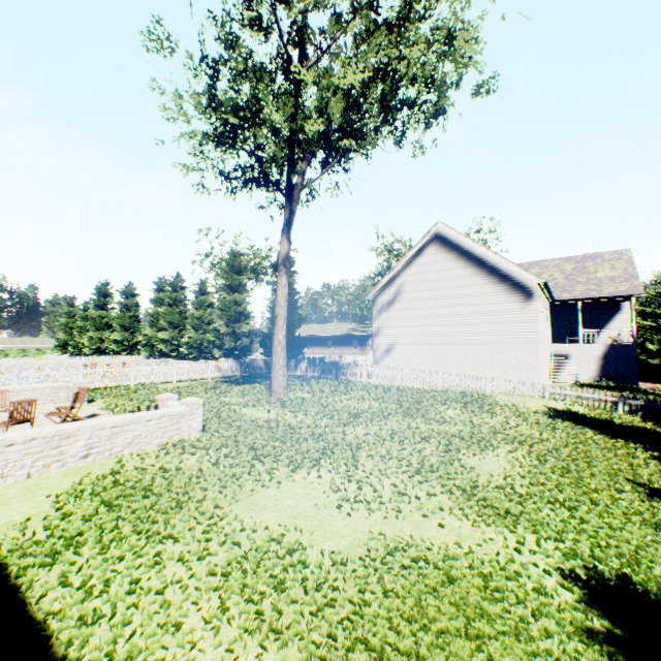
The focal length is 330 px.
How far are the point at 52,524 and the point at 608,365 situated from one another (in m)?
30.7

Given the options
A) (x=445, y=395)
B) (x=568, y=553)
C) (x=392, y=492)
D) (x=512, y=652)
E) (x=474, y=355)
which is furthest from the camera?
(x=474, y=355)

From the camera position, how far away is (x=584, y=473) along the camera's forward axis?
753 centimetres

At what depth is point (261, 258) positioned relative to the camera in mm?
61875

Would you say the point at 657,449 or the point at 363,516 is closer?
the point at 363,516

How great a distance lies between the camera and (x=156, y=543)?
434 cm

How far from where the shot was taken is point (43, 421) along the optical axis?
1084 cm

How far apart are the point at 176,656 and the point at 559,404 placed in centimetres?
1657

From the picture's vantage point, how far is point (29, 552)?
4.08 meters

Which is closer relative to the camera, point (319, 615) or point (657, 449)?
point (319, 615)

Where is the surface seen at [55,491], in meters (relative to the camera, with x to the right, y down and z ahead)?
(-4.80, 2.80, 5.77)

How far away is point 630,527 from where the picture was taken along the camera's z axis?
5.46m

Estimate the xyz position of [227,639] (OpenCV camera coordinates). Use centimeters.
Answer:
(-96, 289, 309)

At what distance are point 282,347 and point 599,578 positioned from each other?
13.2 metres

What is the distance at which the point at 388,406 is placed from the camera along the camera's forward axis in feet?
45.1

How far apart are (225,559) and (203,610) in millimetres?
704

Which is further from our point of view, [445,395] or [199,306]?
[199,306]

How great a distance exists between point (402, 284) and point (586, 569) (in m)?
19.4

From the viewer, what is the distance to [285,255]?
16328mm

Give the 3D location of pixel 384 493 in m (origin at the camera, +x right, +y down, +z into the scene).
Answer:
(1.01, 3.02, 6.14)

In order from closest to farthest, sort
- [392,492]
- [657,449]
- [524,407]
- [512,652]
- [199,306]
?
[512,652], [392,492], [657,449], [524,407], [199,306]

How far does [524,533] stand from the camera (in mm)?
5004

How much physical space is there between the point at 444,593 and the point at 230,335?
115 ft
